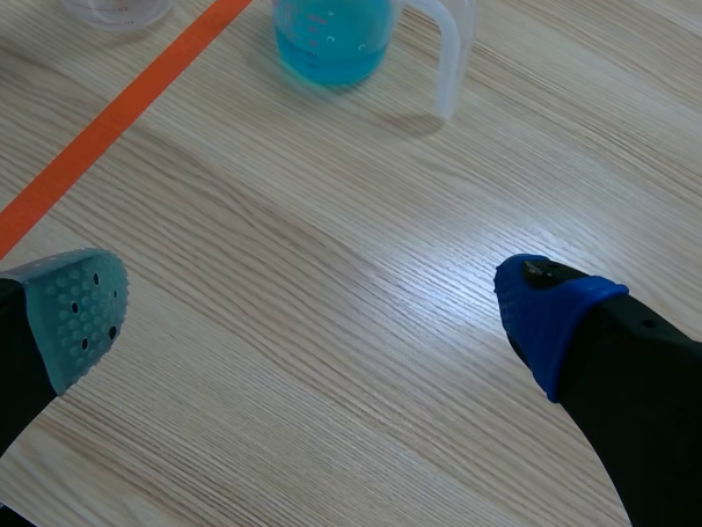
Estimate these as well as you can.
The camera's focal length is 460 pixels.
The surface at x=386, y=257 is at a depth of 278 mm.
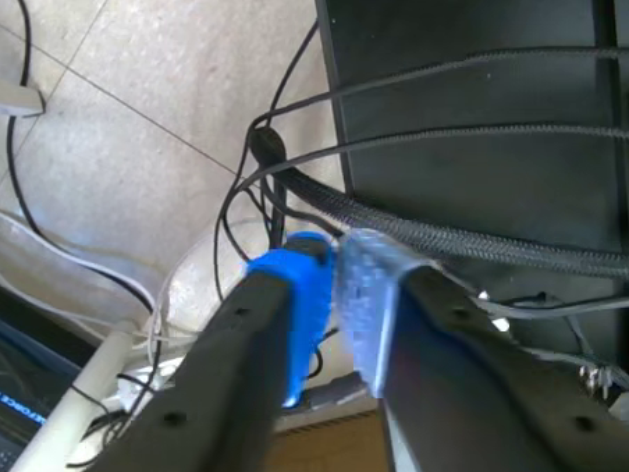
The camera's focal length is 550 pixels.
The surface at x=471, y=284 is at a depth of 325 mm.
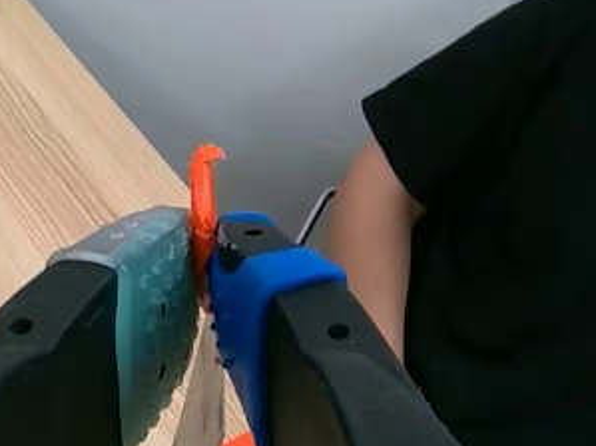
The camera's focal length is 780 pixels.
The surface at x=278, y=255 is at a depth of 109 mm.
